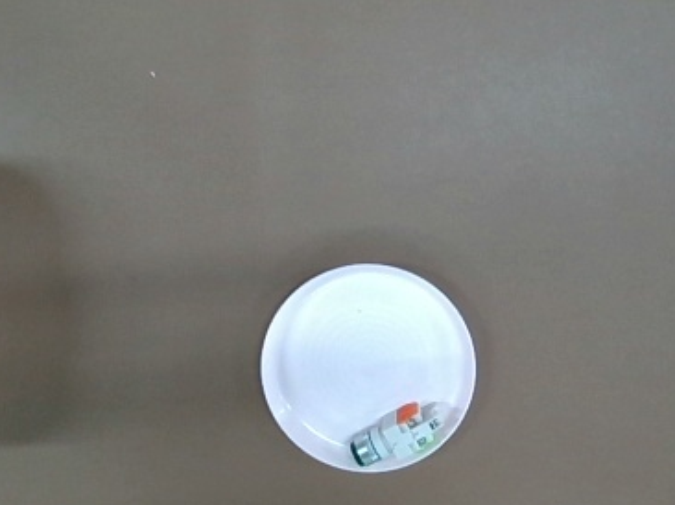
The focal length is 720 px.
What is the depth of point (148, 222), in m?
0.619
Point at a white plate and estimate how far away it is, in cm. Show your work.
Pixel: (367, 338)
Edge pixels: (262, 367), (474, 367)
Span in the image = 474 - 262 = 212 px
Actual span ≈ 18.4 cm
Depth = focal length · actual span / span in the image = 720 · 18.4 / 212 = 62.5 cm
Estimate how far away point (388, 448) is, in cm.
61.3
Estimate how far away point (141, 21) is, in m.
0.596
